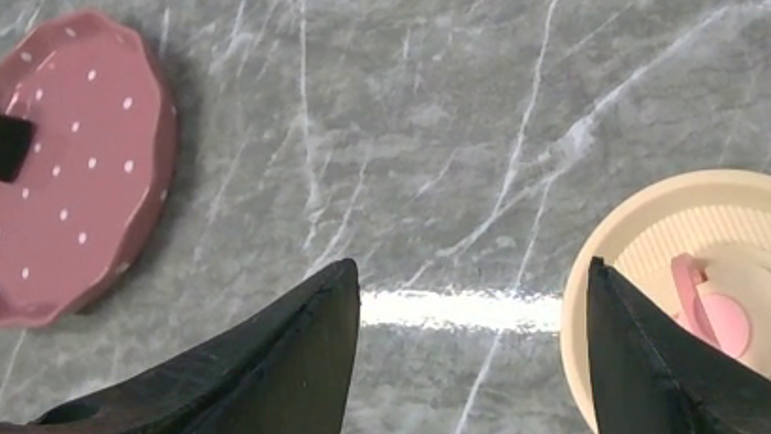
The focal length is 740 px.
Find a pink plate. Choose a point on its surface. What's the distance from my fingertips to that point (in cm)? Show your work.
Where the fingertips would meet: pixel (468, 280), depth: about 14.9 cm
Pink plate: pixel (38, 244), depth: about 44.4 cm
Ahead = object depth - fingertip depth = 44.4 - 14.9 = 29.5 cm
Right of the fingertips: about -27.1 cm
Down from the fingertips: about 1.5 cm
Total distance = sqrt(ahead^2 + right^2 + down^2) = sqrt(29.5^2 + (-27.1)^2 + 1.5^2) = 40.1 cm
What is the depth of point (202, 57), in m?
0.43
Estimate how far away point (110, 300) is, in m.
0.42
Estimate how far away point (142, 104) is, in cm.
43.2
